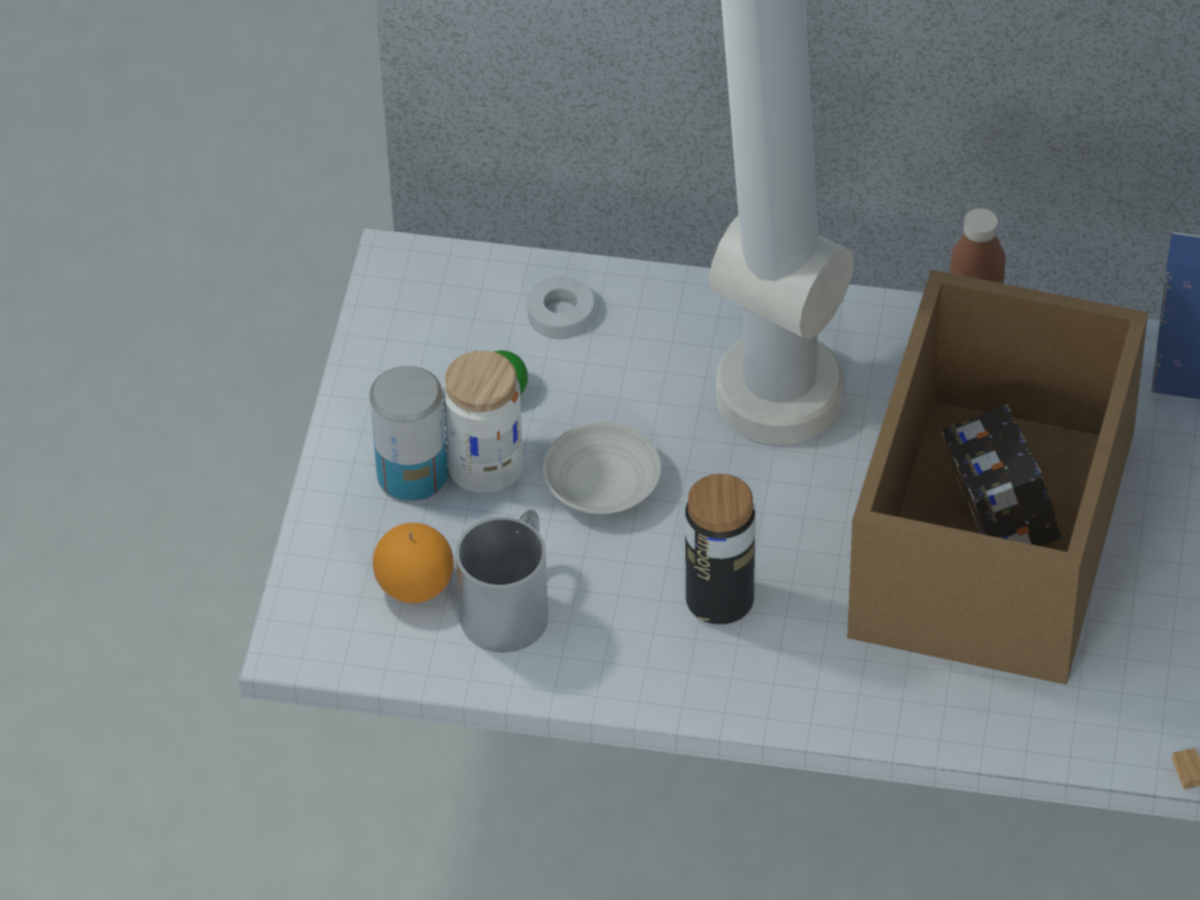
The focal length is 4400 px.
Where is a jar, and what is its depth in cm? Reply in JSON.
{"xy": [720, 549], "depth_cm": 385.7}
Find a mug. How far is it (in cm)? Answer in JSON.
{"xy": [503, 583], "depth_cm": 397.7}
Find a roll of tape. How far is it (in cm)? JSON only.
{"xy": [563, 321], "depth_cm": 415.6}
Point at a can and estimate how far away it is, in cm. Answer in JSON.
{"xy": [409, 433], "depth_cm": 396.5}
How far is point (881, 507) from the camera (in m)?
3.881
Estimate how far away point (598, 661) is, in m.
3.924
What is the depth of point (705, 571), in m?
3.886
